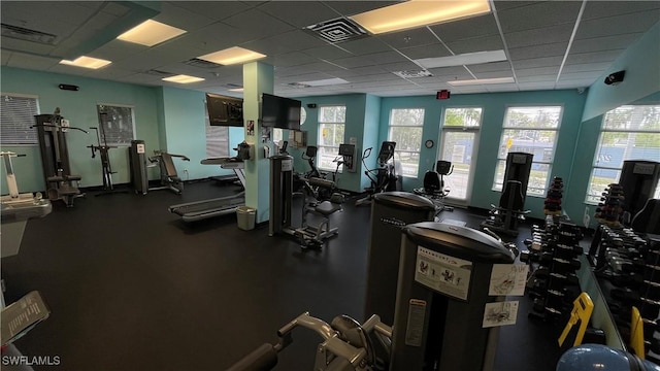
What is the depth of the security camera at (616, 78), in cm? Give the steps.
Opposite edges: (604, 81), (625, 75)
Physical size ≈ 26.4 cm
Size in the image = sqrt((625 - 604)^2 + (81 - 75)^2) = 22 px
Focal length ≈ 270 px
Distance = focal length * physical size / size in the image = 270 * 26.4 / 22 = 324.0 cm
